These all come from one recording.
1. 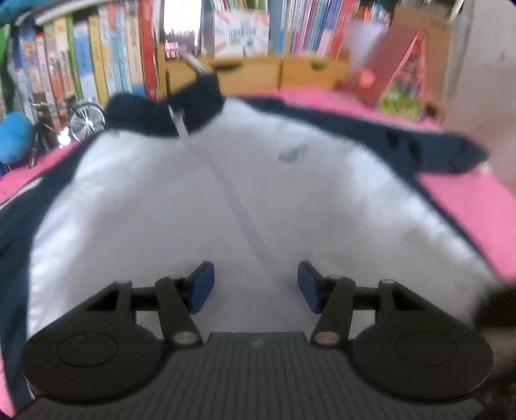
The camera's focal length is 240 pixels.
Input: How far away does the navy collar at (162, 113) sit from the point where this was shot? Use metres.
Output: 0.30 m.
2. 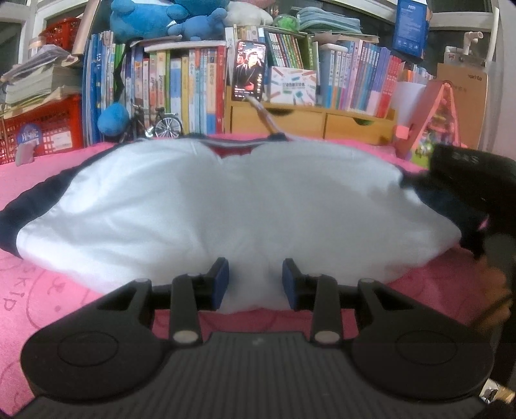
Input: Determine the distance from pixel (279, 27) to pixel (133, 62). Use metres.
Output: 0.40 m.
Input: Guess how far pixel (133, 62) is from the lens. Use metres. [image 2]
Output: 0.43 m.
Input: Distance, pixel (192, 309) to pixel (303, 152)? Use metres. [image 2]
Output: 0.24 m.
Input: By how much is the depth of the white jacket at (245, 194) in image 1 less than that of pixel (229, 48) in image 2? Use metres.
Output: 0.27 m.
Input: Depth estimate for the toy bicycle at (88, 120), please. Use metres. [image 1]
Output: 0.29 m.
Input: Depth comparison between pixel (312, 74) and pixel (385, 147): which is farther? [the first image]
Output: Pixel (312, 74).
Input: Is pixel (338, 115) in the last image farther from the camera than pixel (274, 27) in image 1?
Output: Yes.
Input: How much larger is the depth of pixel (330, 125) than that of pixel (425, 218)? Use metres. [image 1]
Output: 0.11 m.
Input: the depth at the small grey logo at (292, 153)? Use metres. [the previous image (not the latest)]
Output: 0.27 m.
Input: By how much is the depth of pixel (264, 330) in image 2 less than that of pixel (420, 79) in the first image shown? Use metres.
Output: 0.28 m.
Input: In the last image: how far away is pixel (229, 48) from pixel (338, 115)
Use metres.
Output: 0.32 m.
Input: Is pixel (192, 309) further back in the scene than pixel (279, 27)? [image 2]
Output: No.
